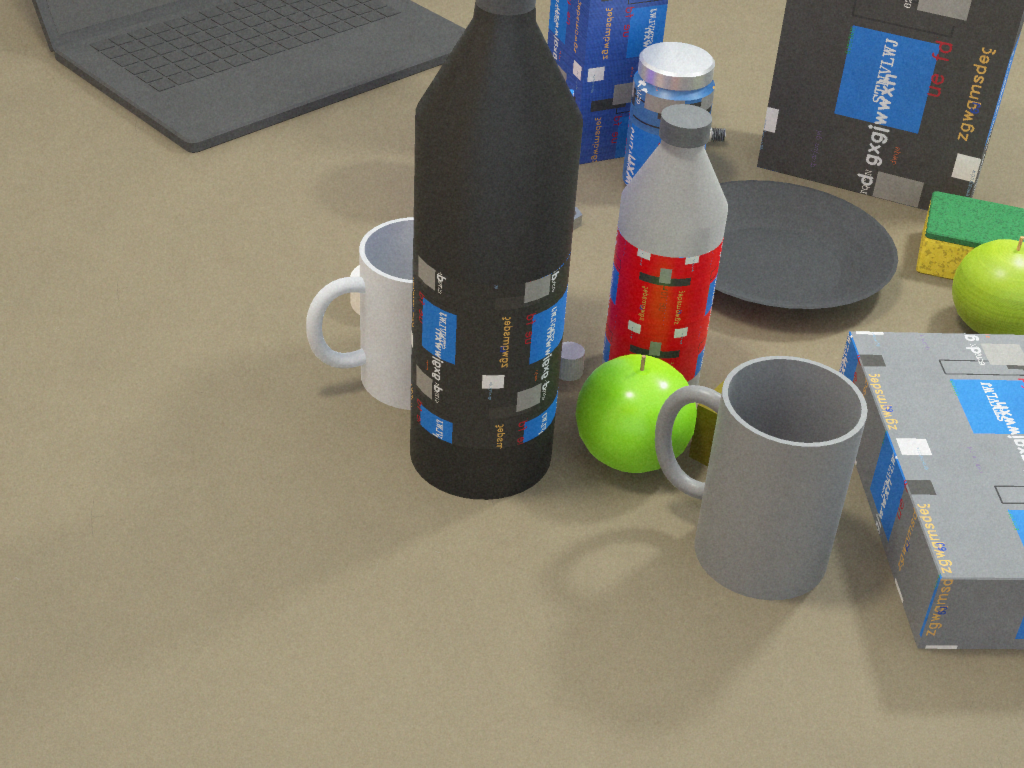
| the point at x=892, y=5/the mug at x=768, y=478 closer to camera | the mug at x=768, y=478 |
| depth to the plate at x=800, y=247 | 43.8 inches |
| measured depth of the laptop at x=240, y=56 | 50.9 inches |
| front-most of the cap at x=571, y=361, the point at x=889, y=154 | the cap at x=571, y=361 |
| the point at x=454, y=393 camera distance | 32.8 inches |
| camera-to-point at x=926, y=187 distance | 45.8 inches |
| the point at x=404, y=63 z distance from camera | 51.2 inches |
